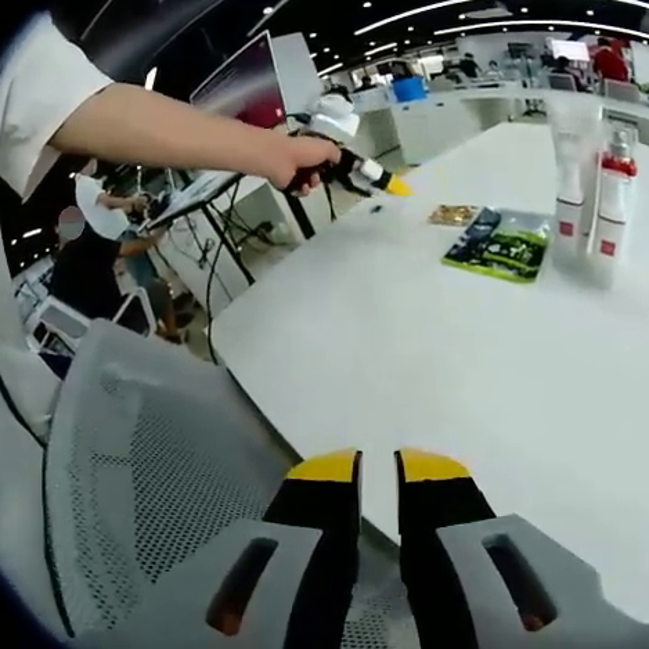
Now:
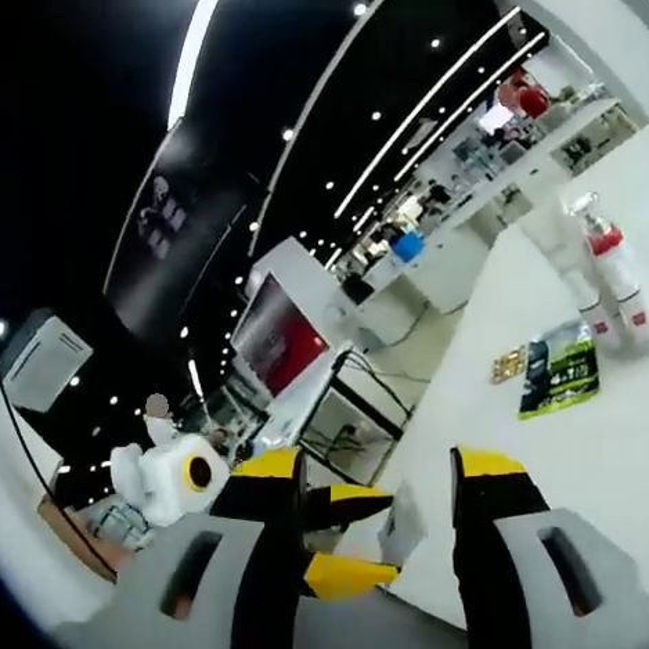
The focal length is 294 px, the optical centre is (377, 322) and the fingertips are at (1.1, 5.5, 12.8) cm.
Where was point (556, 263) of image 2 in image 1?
[560, 151]
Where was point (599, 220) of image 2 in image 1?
[625, 146]
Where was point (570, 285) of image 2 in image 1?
[563, 172]
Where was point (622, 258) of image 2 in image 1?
[626, 186]
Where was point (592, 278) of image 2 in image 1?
[586, 183]
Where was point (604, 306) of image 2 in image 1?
[582, 212]
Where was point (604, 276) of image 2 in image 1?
[598, 188]
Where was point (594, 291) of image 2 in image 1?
[581, 193]
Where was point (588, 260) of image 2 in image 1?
[592, 168]
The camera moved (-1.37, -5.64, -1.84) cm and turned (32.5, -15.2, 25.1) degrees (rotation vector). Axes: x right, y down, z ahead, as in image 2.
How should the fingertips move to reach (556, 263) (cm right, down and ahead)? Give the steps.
Match in image 1: (560, 151)
Lens distortion: too large to triangulate
Estimated depth: about 25.8 cm
Right of the camera: about 18.5 cm
Down from the camera: about -6.1 cm
From the fingertips = (right, down, depth) - fingertips = (18.5, -6.1, 25.8) - (1.1, 5.5, 12.8) = (17.4, -11.6, 13.0) cm
Would closing now pinch that exact spot? no
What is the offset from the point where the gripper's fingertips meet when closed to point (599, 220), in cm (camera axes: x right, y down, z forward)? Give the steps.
Match in image 1: (625, 146)
Lens distortion: too large to triangulate
Estimated depth: about 20.5 cm
Right of the camera: about 20.9 cm
Down from the camera: about -9.6 cm
From the fingertips = (right, down, depth) - fingertips = (20.9, -9.6, 20.5) - (1.1, 5.5, 12.8) = (19.8, -15.1, 7.7) cm
Would closing now pinch that exact spot? no
